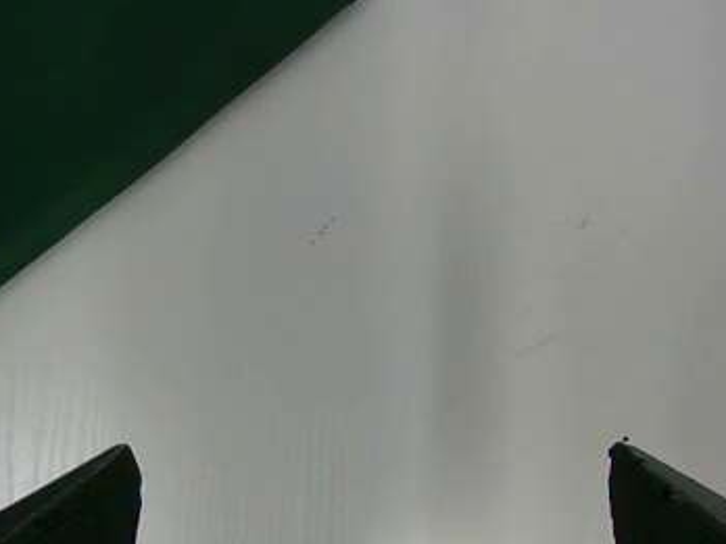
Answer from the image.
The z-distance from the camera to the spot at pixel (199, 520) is 31.0 cm.
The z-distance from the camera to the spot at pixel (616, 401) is 32.2 cm.
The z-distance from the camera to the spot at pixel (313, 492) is 31.3 cm.
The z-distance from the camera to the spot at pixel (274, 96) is 33.8 cm.
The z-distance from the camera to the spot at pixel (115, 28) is 33.7 cm.
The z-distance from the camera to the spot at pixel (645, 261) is 33.2 cm.
